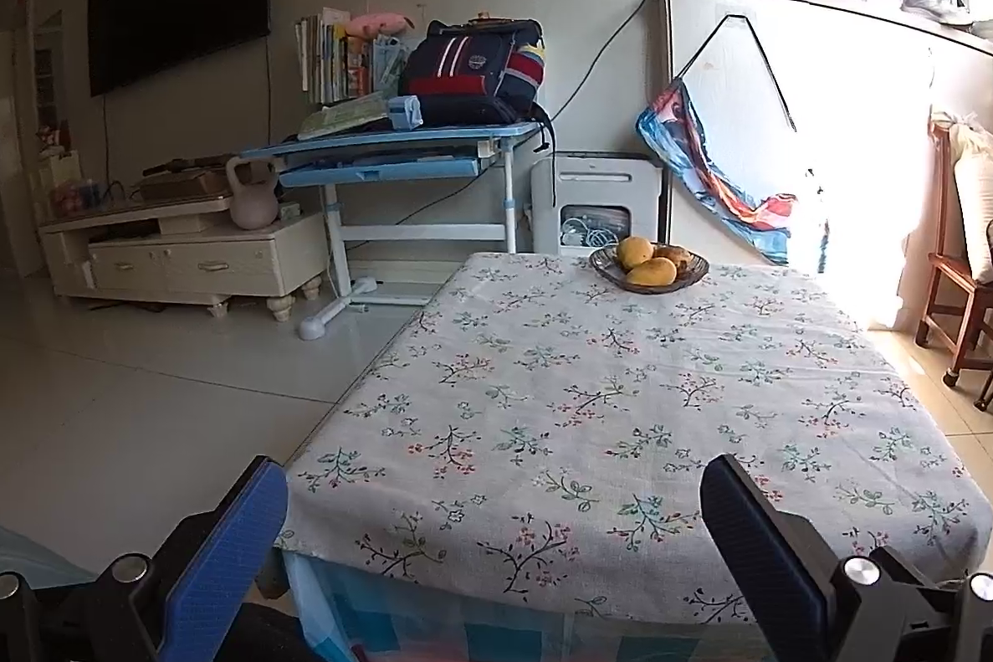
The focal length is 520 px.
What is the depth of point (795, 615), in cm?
6.3
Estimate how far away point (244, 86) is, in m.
1.680
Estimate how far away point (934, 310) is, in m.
1.164
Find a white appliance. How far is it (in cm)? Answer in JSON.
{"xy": [588, 201], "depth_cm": 137.0}
